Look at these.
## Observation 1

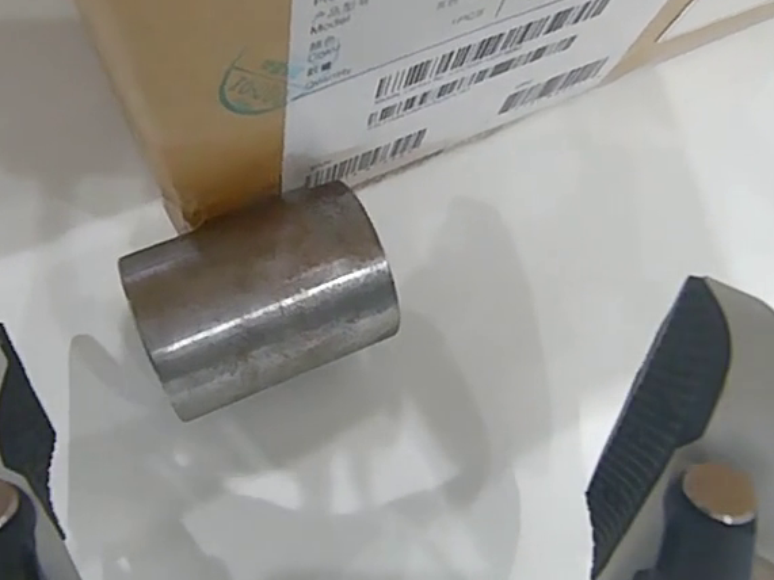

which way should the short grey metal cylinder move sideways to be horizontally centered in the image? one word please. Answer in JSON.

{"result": "right"}

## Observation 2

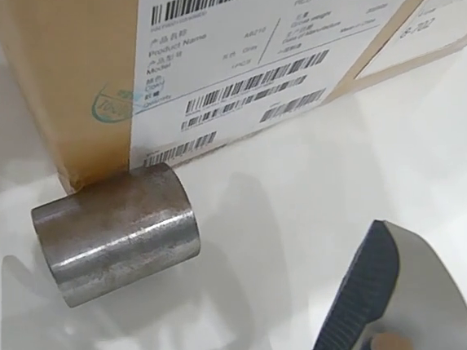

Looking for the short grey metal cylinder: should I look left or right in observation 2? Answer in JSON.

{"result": "left"}

